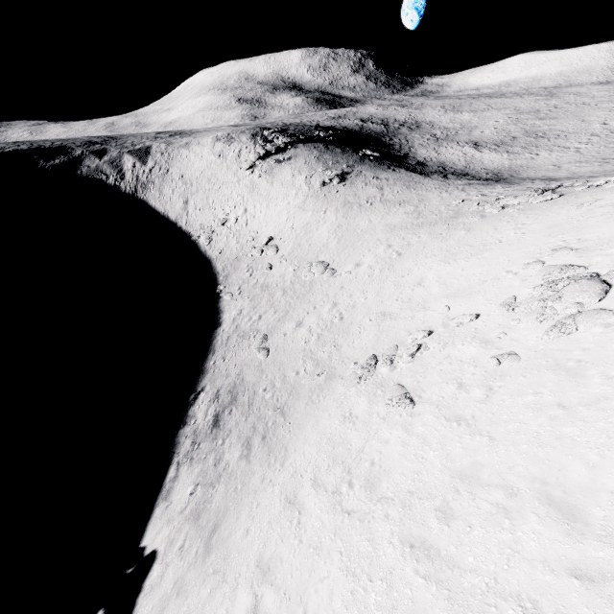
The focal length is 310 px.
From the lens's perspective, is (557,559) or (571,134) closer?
(557,559)

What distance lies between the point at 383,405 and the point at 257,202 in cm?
3744

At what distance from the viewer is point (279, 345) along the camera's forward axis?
76.9 ft

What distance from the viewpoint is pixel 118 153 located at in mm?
50906

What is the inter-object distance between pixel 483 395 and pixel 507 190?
26.6m

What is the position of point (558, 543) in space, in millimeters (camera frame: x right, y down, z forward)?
(4807, 4514, 5859)

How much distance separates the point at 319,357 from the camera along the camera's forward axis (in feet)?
65.4

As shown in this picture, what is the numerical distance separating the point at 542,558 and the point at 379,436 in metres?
6.17

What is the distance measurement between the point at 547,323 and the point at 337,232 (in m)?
25.8

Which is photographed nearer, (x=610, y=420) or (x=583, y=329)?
(x=610, y=420)

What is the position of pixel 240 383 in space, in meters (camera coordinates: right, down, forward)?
(-4.55, 5.20, 20.94)

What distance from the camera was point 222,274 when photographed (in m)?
37.3

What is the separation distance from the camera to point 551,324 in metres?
11.1

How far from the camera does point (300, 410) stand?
16.0 meters

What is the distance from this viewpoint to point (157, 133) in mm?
71375

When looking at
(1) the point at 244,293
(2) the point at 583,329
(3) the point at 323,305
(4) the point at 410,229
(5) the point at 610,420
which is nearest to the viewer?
(5) the point at 610,420

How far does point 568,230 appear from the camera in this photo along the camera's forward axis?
16031mm

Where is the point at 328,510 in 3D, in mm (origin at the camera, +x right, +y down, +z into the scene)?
(708, 6682, 10062)

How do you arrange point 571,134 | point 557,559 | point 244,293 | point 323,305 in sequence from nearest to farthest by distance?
point 557,559, point 323,305, point 244,293, point 571,134

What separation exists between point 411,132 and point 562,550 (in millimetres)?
76938

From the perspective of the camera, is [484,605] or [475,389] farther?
[475,389]

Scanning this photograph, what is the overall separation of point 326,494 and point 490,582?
5637 mm

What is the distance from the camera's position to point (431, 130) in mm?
67625
